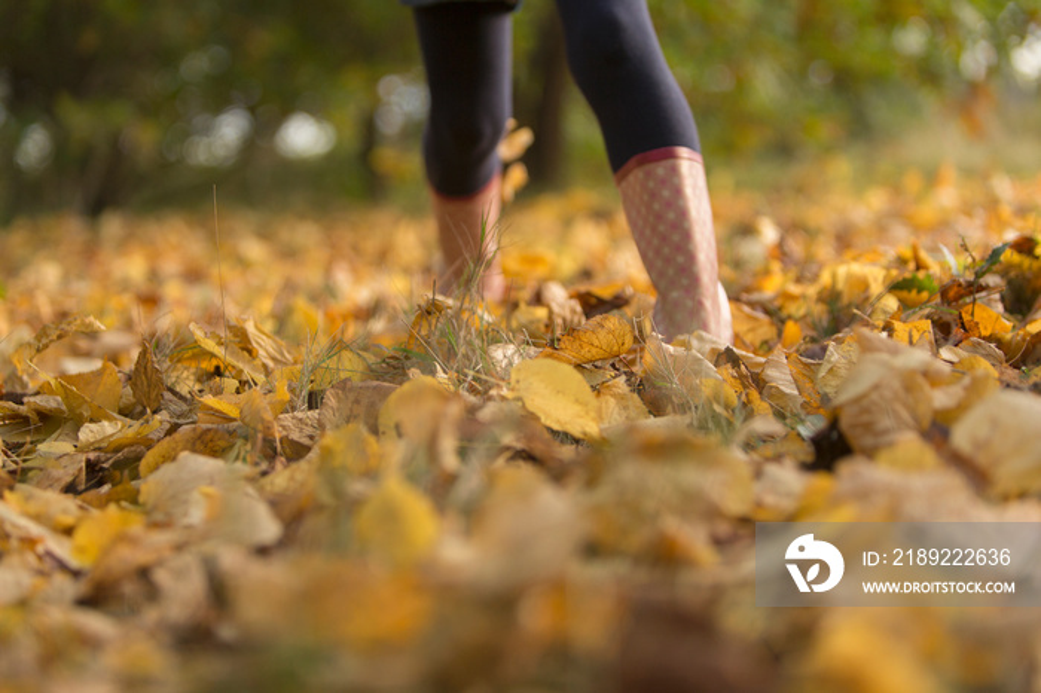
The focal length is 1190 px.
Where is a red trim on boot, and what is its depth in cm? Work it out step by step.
Location: (655, 158)
Edge pixels: (614, 174), (698, 152)
Size in the image = √((698 − 614)² + (174 − 152)²) = 87 px
Real size ≈ 8.3 cm
Distance from the camera = focal length × real size ÷ size in the image = 1190 × 8.3 ÷ 87 = 113.5 cm
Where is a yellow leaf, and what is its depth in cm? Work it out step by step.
Location: (592, 341)
Edge pixels: (539, 357), (632, 330)
Size in the image = √((632 − 539)² + (357 − 330)²) = 97 px
Real size ≈ 8.4 cm
Distance from the camera = focal length × real size ÷ size in the image = 1190 × 8.4 ÷ 97 = 103.1 cm
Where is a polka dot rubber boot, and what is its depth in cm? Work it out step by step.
Location: (675, 240)
Edge pixels: (653, 150), (699, 329)
Size in the image = √((699 − 653)² + (329 − 150)²) = 185 px
Real size ≈ 17.6 cm
Distance from the camera = focal length × real size ÷ size in the image = 1190 × 17.6 ÷ 185 = 113.2 cm
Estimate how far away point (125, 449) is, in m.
0.948
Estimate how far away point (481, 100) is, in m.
1.406
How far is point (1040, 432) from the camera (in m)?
0.735
